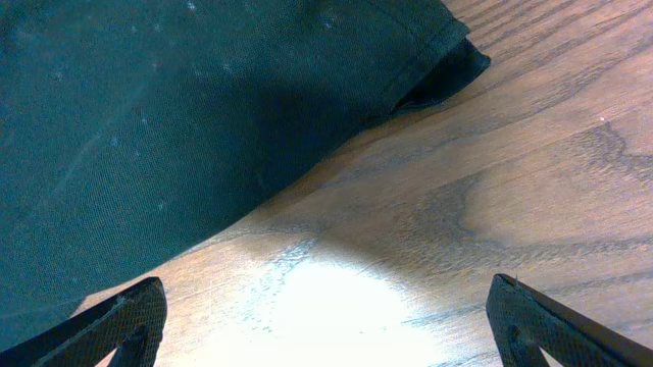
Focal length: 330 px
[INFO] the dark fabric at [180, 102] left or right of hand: left
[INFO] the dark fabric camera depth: 5.8 inches
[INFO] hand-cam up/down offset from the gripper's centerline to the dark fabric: up: 1.7 inches
